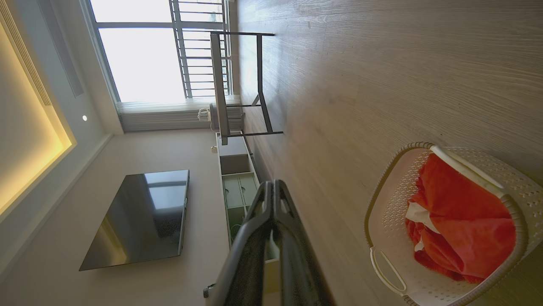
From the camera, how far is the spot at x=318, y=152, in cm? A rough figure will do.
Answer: Close to 105 cm.
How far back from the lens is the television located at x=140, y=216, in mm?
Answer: It's 1852 mm away.
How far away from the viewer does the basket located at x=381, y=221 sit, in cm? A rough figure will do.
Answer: About 46 cm.
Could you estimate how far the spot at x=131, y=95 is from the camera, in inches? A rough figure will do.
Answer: Roughly 130 in.
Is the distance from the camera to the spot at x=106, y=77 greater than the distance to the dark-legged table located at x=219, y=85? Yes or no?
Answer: Yes.
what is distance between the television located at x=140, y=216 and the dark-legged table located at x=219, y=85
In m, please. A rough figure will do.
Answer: Somewhere around 1.42 m.
